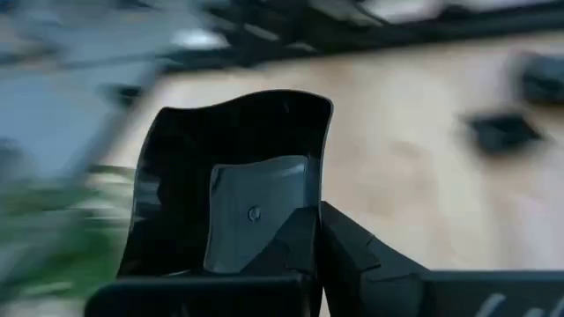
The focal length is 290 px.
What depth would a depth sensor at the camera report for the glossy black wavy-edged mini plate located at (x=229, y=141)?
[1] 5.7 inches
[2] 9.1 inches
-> 1
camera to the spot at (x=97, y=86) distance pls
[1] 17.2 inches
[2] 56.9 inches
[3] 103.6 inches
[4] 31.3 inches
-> 3
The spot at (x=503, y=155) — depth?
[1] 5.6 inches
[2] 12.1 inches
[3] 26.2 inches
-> 2
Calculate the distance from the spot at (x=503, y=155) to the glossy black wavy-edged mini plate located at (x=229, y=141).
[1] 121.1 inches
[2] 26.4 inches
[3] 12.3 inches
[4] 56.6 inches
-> 3
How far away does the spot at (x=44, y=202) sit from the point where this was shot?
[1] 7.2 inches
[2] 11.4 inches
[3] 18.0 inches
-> 2
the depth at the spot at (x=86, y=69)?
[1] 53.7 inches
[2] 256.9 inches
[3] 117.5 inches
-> 3
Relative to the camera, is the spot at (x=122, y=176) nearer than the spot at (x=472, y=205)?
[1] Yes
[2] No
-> 2
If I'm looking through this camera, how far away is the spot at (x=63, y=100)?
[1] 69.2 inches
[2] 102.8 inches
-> 2
